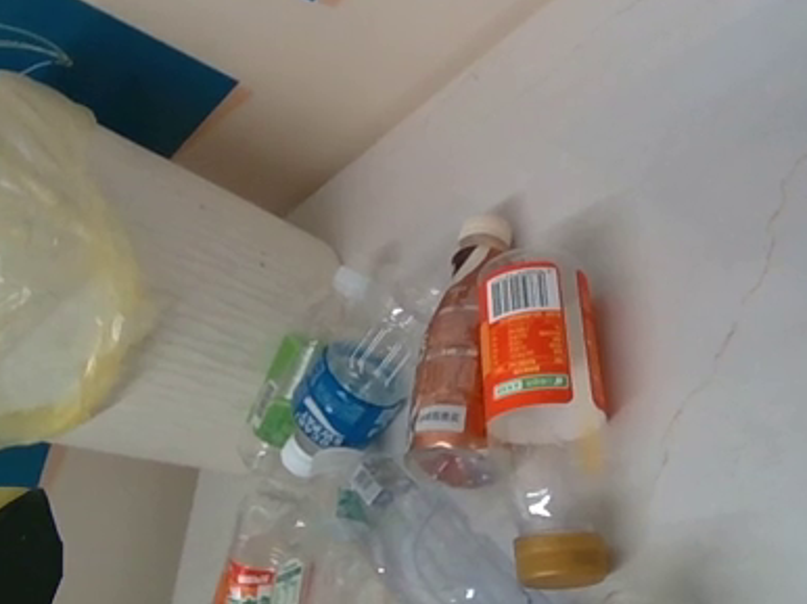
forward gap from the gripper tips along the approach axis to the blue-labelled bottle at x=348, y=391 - 35.1 cm
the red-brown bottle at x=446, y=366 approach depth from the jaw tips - 29.1 cm
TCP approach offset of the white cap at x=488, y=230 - 38.5 cm
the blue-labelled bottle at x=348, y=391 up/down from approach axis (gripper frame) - down: 24.6 cm
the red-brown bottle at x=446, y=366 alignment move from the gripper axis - left: 0.4 cm, then down: 18.4 cm
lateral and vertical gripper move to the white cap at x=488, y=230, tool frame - right: 2.1 cm, then down: 14.9 cm
